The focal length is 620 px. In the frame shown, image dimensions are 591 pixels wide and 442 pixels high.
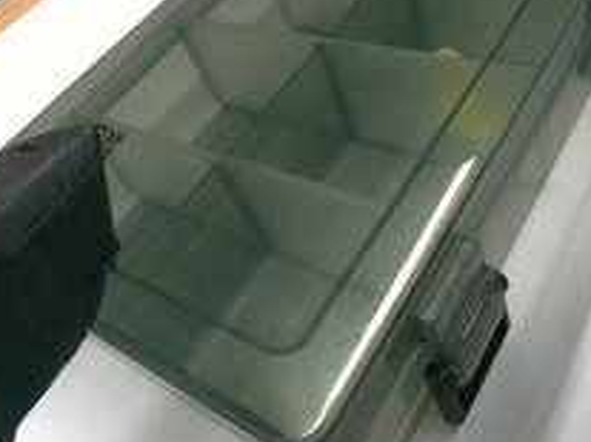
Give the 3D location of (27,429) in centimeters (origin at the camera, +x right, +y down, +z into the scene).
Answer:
(-7.4, 5.7, 18.0)

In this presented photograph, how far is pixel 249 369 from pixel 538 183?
96 mm

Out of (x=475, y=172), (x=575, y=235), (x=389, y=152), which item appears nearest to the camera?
(x=475, y=172)

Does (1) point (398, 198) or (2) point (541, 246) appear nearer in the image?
(1) point (398, 198)

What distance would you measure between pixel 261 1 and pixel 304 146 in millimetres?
81

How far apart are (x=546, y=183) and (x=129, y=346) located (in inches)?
4.64

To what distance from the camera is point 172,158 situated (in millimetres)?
163

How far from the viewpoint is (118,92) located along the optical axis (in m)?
0.202

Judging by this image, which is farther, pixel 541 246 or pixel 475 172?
pixel 541 246

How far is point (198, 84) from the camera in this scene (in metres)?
0.222

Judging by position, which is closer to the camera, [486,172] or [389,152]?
[486,172]

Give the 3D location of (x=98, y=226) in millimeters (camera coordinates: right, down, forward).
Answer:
(-29, 1, 94)

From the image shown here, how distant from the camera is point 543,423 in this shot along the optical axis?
13.3 centimetres

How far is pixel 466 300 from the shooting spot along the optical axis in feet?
0.391

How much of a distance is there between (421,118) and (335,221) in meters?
0.056

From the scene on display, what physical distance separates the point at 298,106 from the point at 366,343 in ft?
0.280

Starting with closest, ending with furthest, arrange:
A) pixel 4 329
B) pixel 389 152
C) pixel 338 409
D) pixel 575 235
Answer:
pixel 4 329, pixel 338 409, pixel 575 235, pixel 389 152

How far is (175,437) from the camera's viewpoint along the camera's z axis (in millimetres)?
163

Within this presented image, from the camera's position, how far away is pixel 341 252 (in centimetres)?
12.2

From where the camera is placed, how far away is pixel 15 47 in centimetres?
33.8

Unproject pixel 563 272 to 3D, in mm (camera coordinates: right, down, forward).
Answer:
(68, 13, 153)

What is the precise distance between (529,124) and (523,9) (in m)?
0.033

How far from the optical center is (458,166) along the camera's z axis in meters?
0.126
